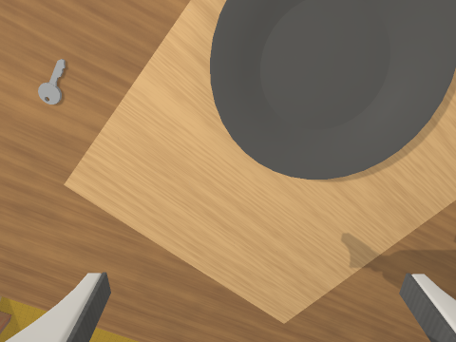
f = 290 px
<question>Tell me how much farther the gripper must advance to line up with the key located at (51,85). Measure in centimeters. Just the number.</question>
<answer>18.2</answer>
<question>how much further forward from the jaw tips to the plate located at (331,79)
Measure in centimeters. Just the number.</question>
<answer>17.7</answer>
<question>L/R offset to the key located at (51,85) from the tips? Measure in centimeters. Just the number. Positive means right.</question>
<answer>-15.9</answer>
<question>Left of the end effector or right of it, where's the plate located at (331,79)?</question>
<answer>right</answer>
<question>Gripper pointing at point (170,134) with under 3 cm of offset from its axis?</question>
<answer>Nope.</answer>
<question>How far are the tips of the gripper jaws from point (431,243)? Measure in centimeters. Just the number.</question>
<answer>30.8</answer>
